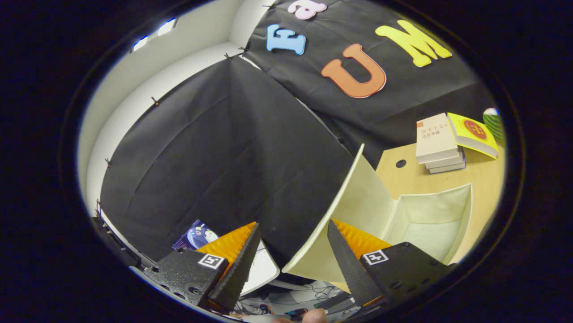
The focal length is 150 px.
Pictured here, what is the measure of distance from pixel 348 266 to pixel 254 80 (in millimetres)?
1138

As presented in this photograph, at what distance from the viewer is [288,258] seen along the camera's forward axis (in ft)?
2.757

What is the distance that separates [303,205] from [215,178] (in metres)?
0.569

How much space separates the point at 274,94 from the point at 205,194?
0.852 meters

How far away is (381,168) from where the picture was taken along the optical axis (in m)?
0.635

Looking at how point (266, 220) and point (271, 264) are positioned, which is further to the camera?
point (266, 220)

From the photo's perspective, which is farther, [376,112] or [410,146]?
[376,112]

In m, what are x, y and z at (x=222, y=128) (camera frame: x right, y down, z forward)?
(-0.428, -0.271, 0.812)

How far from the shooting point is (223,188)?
81.0 centimetres

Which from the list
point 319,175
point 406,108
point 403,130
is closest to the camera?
point 406,108

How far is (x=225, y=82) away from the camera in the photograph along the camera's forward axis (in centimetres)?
80.6

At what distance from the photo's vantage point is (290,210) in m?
0.888

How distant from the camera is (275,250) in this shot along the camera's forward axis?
0.845m

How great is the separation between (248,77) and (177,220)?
3.961ft

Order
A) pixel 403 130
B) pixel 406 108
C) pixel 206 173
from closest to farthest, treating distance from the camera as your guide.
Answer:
pixel 406 108
pixel 403 130
pixel 206 173

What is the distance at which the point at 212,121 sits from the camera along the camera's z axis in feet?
2.592

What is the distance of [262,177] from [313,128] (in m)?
0.483

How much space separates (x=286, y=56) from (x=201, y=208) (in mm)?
1235

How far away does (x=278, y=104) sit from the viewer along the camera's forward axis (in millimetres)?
879

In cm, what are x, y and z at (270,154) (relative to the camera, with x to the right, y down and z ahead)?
(-13.2, -9.1, 88.5)

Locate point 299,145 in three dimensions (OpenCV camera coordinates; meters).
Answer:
(0.049, -0.154, 0.904)

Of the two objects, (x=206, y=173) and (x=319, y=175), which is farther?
(x=319, y=175)

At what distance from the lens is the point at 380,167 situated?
651 mm
